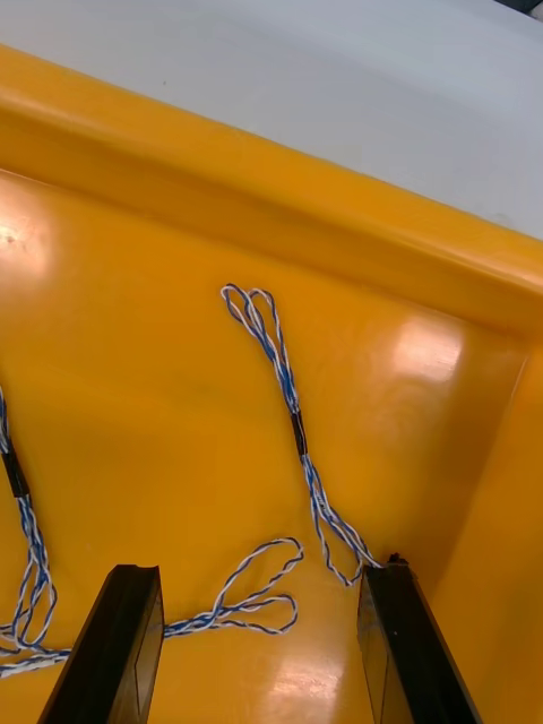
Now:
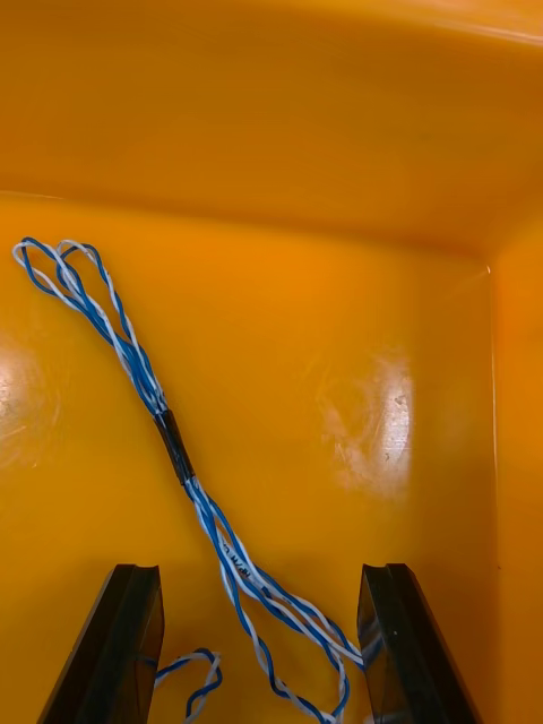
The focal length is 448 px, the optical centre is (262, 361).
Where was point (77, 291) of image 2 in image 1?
[257, 323]
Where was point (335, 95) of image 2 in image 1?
[462, 284]
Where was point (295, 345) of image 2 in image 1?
[383, 382]
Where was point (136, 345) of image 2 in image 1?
[288, 366]
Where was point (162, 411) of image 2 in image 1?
[296, 411]
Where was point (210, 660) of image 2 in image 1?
[298, 547]
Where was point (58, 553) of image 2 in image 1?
[224, 476]
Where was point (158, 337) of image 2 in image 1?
[300, 362]
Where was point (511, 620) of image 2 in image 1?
[459, 559]
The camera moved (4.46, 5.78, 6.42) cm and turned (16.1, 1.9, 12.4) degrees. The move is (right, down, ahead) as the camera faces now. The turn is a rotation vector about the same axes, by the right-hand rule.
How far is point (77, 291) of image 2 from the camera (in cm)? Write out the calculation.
Match in image 1: (257, 323)
Lens distortion: small
Without the rotation = (257, 323) rotated by (-16.1, -1.9, -12.4) degrees = (248, 453)
Disparity in x = 248 - 77 = 171 px
Pixels from centre = 248 - 262 = -14 px
Depth = (focal length * move right - pixels from centre * move ahead) / disparity = (448 * 4.46 - (-14) * 6.42) / 171 = (1998.08 - (-89.88)) / 171 = 2087.96 / 171 = 12.2 cm
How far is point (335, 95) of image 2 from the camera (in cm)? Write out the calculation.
Match in image 1: (462, 284)
Lens distortion: small
Without the rotation = (462, 284) rotated by (-16.1, -1.9, -12.4) degrees = (434, 372)
Disparity in y = 372 - 95 = 277 px
Pixels from centre = 372 - 361 = 11 px
Depth = (focal length * move down - pixels from centre * move ahead) / disparity = (448 * 5.78 - 11 * 6.42) / 277 = (2589.44 - 70.62) / 277 = 2518.82 / 277 = 9.1 cm
